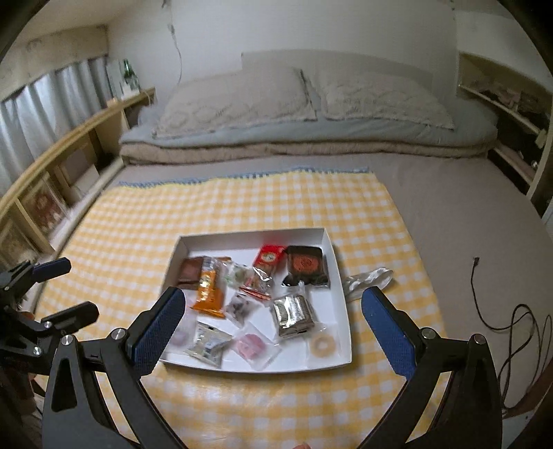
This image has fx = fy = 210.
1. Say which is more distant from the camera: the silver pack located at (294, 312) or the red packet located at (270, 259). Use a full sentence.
Out of the silver pack located at (294, 312) and the red packet located at (270, 259), the one further from the camera is the red packet.
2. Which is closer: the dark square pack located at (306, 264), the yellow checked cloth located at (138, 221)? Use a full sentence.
Of the dark square pack located at (306, 264) and the yellow checked cloth located at (138, 221), the one in front from the camera's view is the dark square pack.
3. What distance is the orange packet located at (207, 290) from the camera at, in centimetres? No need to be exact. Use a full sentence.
The orange packet located at (207, 290) lies at roughly 37cm from the camera.
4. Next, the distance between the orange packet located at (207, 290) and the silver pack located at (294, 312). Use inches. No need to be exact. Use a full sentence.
The orange packet located at (207, 290) and the silver pack located at (294, 312) are 6in apart.
